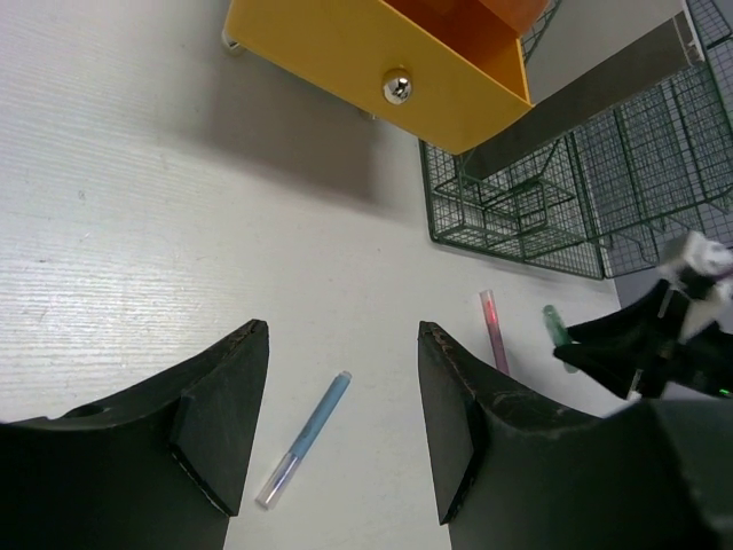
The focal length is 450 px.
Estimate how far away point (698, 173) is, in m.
0.70
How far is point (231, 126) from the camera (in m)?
0.39
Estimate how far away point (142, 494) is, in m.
0.07
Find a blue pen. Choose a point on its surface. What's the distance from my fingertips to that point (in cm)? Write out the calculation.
Where the fingertips would meet: pixel (341, 330), depth ≈ 14.9 cm
Blue pen: pixel (268, 497), depth ≈ 31.8 cm
Forward = object depth - fingertip depth = 31.8 - 14.9 = 16.9 cm
Right of the fingertips ≈ -5.8 cm
Down from the fingertips ≈ 13.9 cm
Distance = √(forward² + right² + down²) = √(16.9² + (-5.8)² + 13.9²) = 22.6 cm
